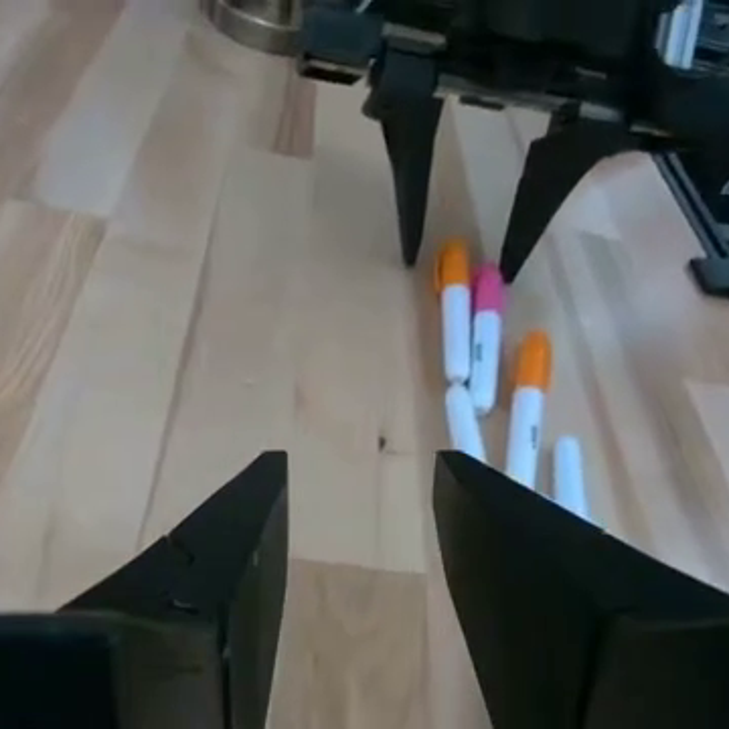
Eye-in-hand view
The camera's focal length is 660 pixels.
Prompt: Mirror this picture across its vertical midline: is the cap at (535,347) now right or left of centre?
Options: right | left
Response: left

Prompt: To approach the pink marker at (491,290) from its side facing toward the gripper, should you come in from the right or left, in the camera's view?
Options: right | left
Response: left

